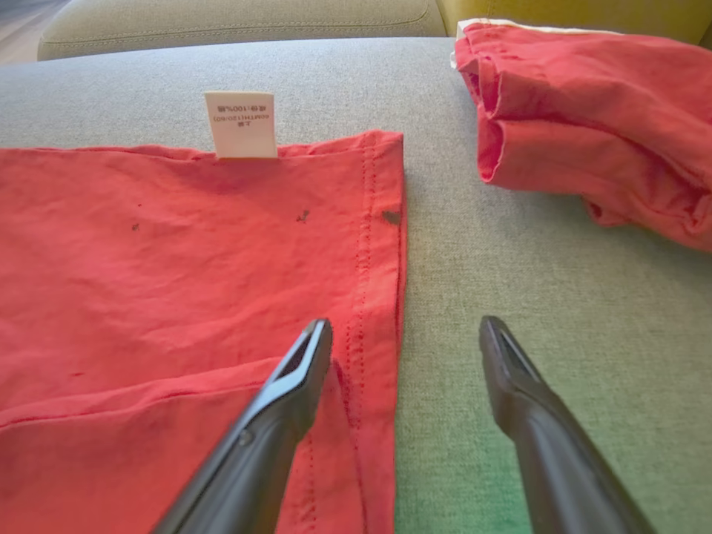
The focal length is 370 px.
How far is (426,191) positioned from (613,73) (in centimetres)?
9.8

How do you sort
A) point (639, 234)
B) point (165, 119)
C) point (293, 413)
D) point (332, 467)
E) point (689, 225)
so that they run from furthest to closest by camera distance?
point (165, 119)
point (639, 234)
point (689, 225)
point (332, 467)
point (293, 413)

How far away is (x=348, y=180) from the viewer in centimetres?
17.5

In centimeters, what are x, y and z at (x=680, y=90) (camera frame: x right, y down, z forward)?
(16.3, -9.1, 16.9)

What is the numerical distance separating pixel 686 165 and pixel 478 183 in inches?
3.28

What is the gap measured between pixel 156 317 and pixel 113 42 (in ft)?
1.745

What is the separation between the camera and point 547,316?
0.435ft

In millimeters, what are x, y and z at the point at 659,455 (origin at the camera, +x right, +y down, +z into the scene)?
(97, 60, 101)

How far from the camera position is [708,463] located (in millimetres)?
97

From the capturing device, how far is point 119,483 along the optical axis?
10.7 cm

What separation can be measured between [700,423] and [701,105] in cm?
16.0

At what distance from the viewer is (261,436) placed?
7.1 cm

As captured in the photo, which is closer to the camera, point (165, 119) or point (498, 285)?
point (498, 285)

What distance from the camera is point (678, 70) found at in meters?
0.172

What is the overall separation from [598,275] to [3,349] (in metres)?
0.228

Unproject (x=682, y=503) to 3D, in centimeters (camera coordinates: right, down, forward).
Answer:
(10.0, 7.2, 9.3)

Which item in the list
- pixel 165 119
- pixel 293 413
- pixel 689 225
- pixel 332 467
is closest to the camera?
pixel 293 413

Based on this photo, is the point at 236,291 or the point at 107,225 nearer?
the point at 236,291

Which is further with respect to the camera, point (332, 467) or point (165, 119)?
point (165, 119)

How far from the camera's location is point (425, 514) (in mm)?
101

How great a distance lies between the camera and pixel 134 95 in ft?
0.887

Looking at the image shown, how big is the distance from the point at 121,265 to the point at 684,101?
27.1 cm

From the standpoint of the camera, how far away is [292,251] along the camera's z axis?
0.509 ft
